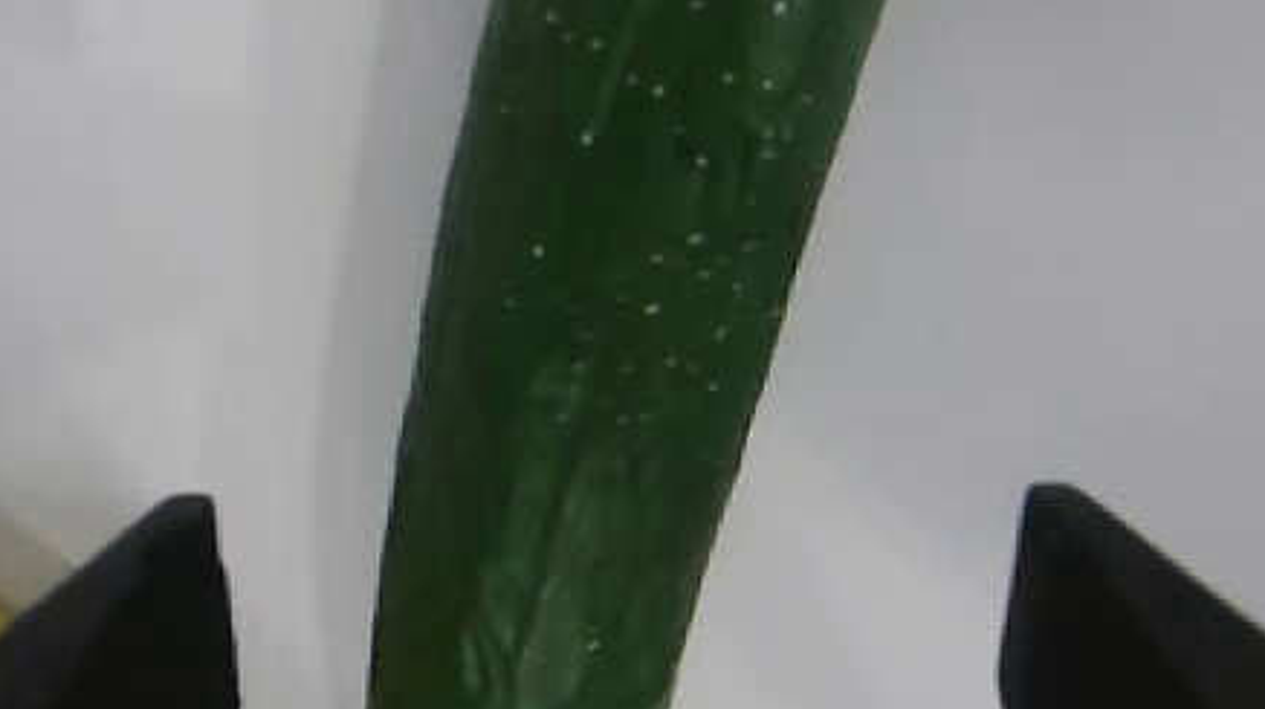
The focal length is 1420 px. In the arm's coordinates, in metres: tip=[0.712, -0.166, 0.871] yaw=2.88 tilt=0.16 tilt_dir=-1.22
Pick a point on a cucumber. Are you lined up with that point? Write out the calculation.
Cucumber: at (646, 348)
Where the gripper would land: (634, 422)
Offset right in the picture ≈ 0.002 m
Offset up in the picture ≈ 0.009 m
Picture right, in the arm's axes = (cos(yaw), sin(yaw)) = (cos(2.88), sin(2.88)) = (-0.966, 0.259)
Picture up, in the arm's axes = (-sin(yaw), cos(yaw)) = (-0.259, -0.966)
Move = offset right × picture right + offset up × picture up = 0.002 × (-0.966, 0.259) + 0.009 × (-0.259, -0.966) = (-0.004, -0.008) m
New position = tip + move = (0.712, -0.166) + (-0.004, -0.008) = (0.708, -0.174) m
Distance to move = √((-0.004)² + (-0.008)²) = 0.009 m
Lined up (within 0.02 m)? 0.009 < 0.02, so yes
